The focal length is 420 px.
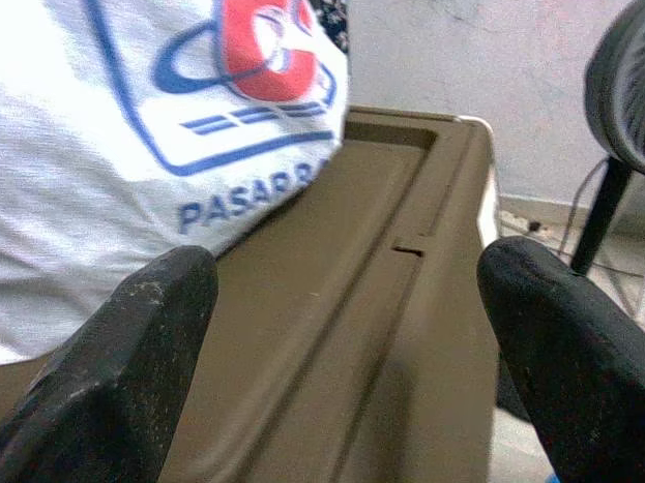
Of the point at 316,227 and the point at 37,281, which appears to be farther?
the point at 316,227

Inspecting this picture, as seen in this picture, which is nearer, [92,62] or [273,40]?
[92,62]

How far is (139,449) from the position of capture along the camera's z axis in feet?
0.208

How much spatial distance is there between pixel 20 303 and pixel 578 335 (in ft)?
0.642

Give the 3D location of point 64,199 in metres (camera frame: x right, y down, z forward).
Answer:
(-0.097, -0.016, 0.159)

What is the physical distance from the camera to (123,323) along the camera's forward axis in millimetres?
63

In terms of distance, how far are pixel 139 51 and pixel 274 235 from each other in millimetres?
123

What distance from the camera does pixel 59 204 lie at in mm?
159

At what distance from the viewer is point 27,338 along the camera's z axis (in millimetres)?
180

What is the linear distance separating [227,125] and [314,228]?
0.087 m

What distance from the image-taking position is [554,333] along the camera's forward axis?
71 millimetres

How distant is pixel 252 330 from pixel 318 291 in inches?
1.54

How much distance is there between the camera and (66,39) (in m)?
0.156

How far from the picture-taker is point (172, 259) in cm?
8.4

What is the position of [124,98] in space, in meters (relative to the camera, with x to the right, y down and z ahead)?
(-0.081, -0.059, 0.173)

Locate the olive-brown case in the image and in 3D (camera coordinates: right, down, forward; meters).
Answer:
[382, 306], at (0.027, 0.029, 0.188)

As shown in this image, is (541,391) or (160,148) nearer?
(541,391)

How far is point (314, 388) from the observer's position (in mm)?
160
